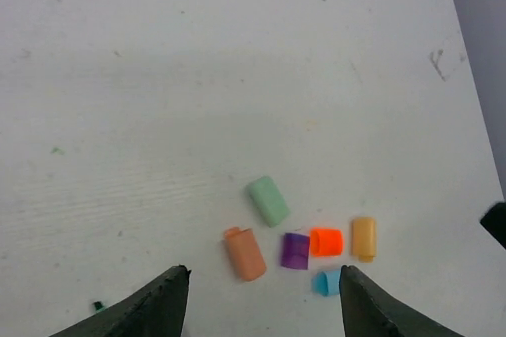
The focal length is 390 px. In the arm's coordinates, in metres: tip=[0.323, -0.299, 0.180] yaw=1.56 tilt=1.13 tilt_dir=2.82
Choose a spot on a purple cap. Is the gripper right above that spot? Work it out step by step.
Purple cap: at (295, 256)
Where the gripper would land: (152, 279)
Offset right in the picture ≈ 0.121 m
Offset up in the picture ≈ 0.022 m
Picture right, in the arm's axes = (cos(yaw), sin(yaw)) = (cos(1.56), sin(1.56)) = (0.011, 1.000)
Picture up, in the arm's axes = (-sin(yaw), cos(yaw)) = (-1.000, 0.011)
Move = offset right * picture right + offset up * picture up = 0.121 * (0.011, 1.000) + 0.022 * (-1.000, 0.011) = (-0.021, 0.121) m
Goal = tip + move = (0.323, -0.299) + (-0.021, 0.121) = (0.302, -0.178) m
Length of the move = sqrt((-0.021)^2 + 0.121^2) = 0.123 m
Lined up (within 0.02 m)? 0.123 >= 0.02, so no
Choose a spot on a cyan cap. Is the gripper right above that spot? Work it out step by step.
Cyan cap: at (326, 282)
Where the gripper would land: (152, 279)
Offset right in the picture ≈ 0.156 m
Offset up in the picture ≈ 0.000 m
Picture right, in the arm's axes = (cos(yaw), sin(yaw)) = (cos(1.56), sin(1.56)) = (0.011, 1.000)
Picture up, in the arm's axes = (-sin(yaw), cos(yaw)) = (-1.000, 0.011)
Move = offset right * picture right + offset up * picture up = 0.156 * (0.011, 1.000) + 0.000 * (-1.000, 0.011) = (0.002, 0.156) m
Goal = tip + move = (0.323, -0.299) + (0.002, 0.156) = (0.325, -0.143) m
Length of the move = sqrt(0.002^2 + 0.156^2) = 0.156 m
Lined up (within 0.02 m)? 0.156 >= 0.02, so no
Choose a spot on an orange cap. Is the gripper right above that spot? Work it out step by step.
Orange cap: at (326, 241)
Where the gripper would land: (152, 279)
Offset right in the picture ≈ 0.156 m
Offset up in the picture ≈ 0.038 m
Picture right, in the arm's axes = (cos(yaw), sin(yaw)) = (cos(1.56), sin(1.56)) = (0.011, 1.000)
Picture up, in the arm's axes = (-sin(yaw), cos(yaw)) = (-1.000, 0.011)
Move = offset right * picture right + offset up * picture up = 0.156 * (0.011, 1.000) + 0.038 * (-1.000, 0.011) = (-0.036, 0.156) m
Goal = tip + move = (0.323, -0.299) + (-0.036, 0.156) = (0.287, -0.143) m
Length of the move = sqrt((-0.036)^2 + 0.156^2) = 0.160 m
Lined up (within 0.02 m)? 0.160 >= 0.02, so no
